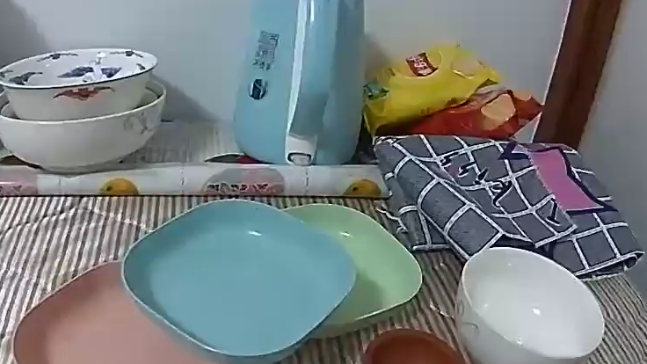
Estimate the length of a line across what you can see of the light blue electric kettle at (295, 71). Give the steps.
Actual size ≈ 12.6 cm
Opposite edges: (245, 68), (363, 75)
Size in pixels = √((363 − 245)² + (75 − 68)²) = 118 px
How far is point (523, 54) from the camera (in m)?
0.701
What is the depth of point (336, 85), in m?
0.534
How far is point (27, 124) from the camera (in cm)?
45.1
